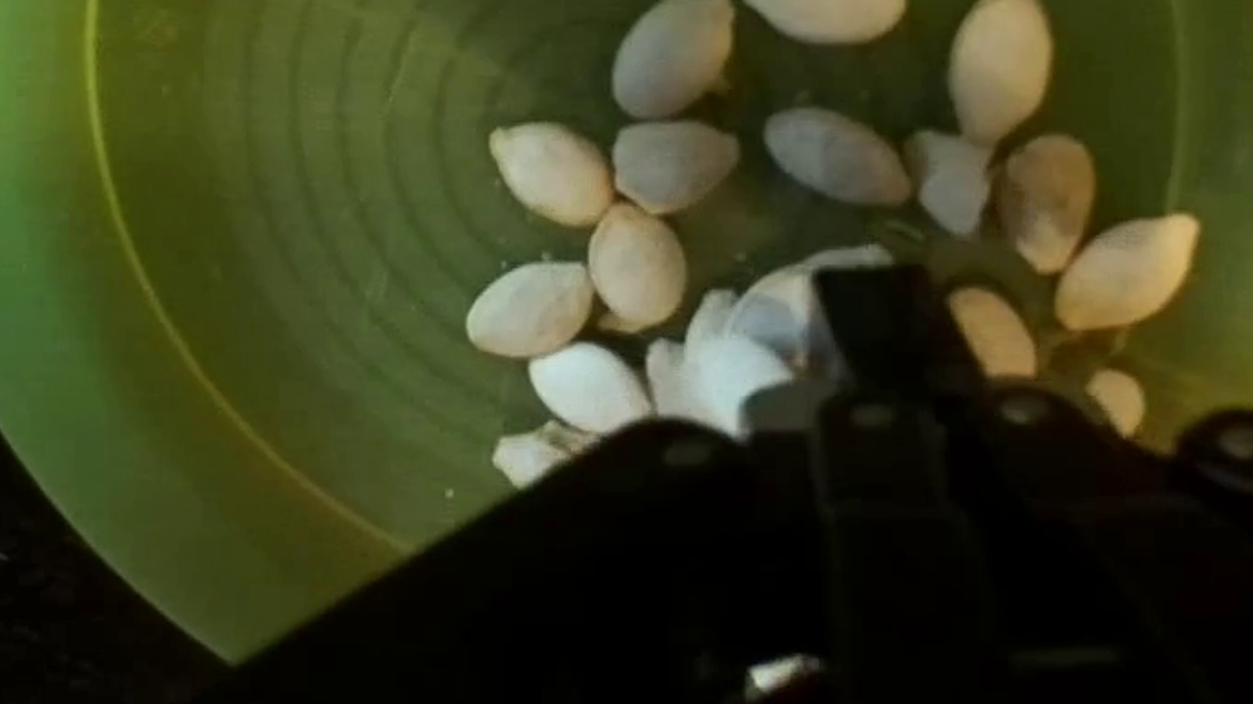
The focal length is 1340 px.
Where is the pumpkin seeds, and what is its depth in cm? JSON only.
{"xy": [838, 159], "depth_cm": 17.4}
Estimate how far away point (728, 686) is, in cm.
12.4
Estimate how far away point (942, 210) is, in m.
0.175
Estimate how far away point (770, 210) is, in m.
0.181
